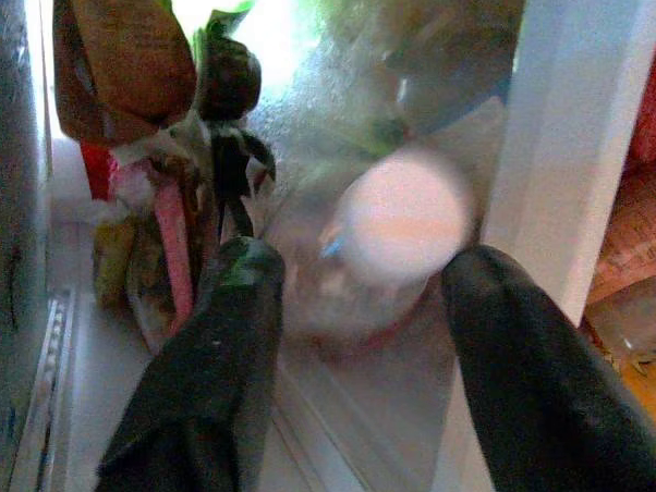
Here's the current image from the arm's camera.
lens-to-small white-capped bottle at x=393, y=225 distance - 9.2 cm
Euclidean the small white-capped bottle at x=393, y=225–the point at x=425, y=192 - 1.0 cm
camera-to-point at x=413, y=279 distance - 9.6 cm
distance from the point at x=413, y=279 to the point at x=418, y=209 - 1.5 cm
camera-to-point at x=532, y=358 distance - 6.3 cm
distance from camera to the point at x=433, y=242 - 9.4 cm
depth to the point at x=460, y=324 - 8.6 cm
